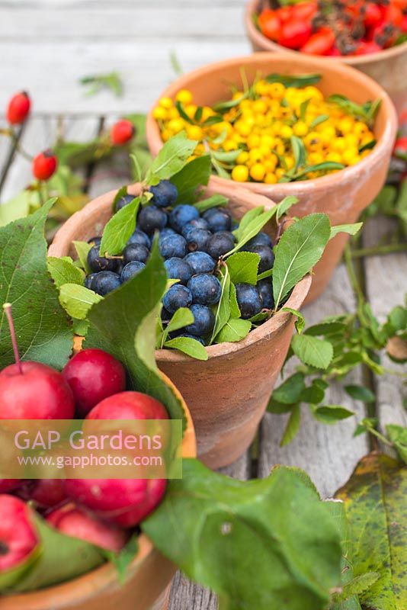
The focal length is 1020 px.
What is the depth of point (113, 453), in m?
0.31
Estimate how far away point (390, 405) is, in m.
0.47
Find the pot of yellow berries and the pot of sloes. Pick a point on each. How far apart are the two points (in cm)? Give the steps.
Pot of yellow berries: pixel (286, 135), depth: about 48.6 cm
Pot of sloes: pixel (203, 287), depth: about 37.9 cm
Gap in the image plane: about 8.5 cm
Depth gap = 48.6 - 37.9 = 10.7 cm
Straight-line distance = sqrt(gap in the image plane^2 + depth gap^2) = sqrt(8.5^2 + 10.7^2) = 13.7 cm
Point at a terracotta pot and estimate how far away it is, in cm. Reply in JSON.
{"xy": [228, 365], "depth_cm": 37.5}
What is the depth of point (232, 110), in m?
0.52
